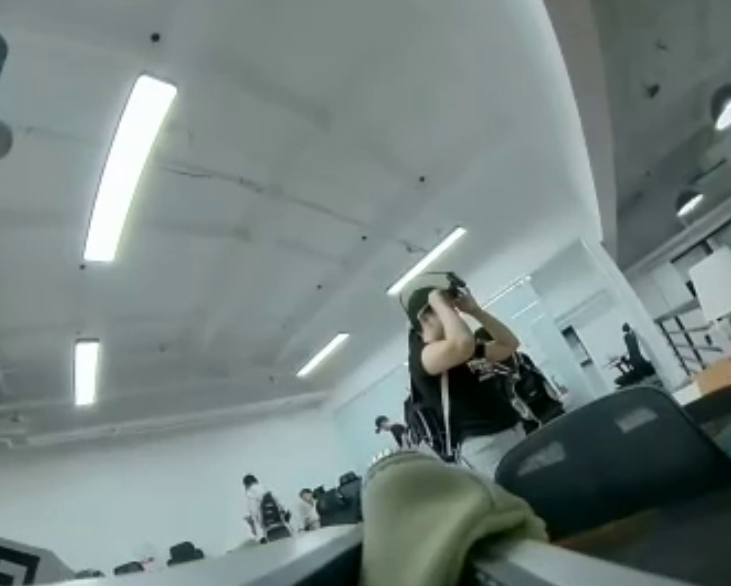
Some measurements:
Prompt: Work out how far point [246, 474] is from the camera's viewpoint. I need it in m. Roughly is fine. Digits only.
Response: 4.56

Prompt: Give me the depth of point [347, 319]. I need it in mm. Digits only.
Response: 5583

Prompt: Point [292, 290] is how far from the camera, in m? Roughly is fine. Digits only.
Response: 4.85

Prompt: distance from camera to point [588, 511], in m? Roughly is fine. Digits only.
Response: 0.33

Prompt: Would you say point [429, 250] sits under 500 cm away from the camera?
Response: yes

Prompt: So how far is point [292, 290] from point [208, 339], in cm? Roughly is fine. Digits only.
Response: 149

